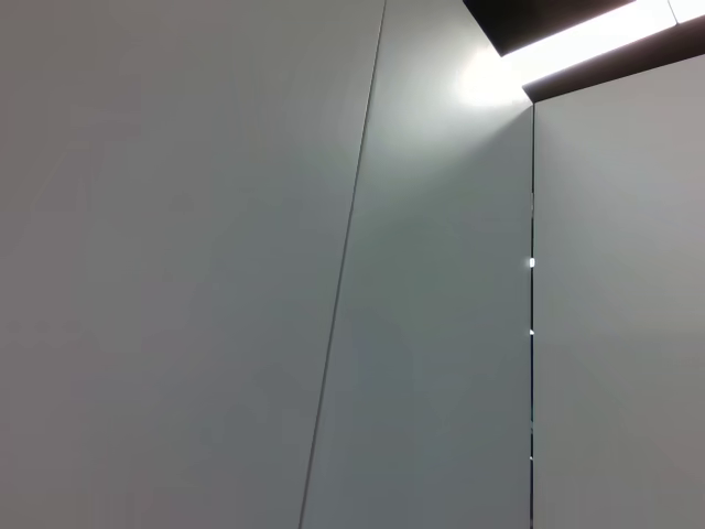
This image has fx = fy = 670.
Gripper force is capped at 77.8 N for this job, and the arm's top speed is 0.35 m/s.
Estimate the distance from the camera to the bright ceiling light strip at (595, 33). Answer: around 2081 mm
How far is the bright ceiling light strip at (595, 33) to point (572, 421)? Answer: around 1590 mm
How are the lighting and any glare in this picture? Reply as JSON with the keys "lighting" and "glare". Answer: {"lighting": "dim grey surfaces with a very bright area at the top right", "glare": true}
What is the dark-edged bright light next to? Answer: It is next to the top of the smooth grey panels.
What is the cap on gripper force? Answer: 77.8 N
Estimate the camera's range to point (194, 328). Answer: around 424 mm
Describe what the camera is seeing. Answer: The view shows plain grey panels with thin seams between them and a bright, overexposed light in a dark surround at the top right.
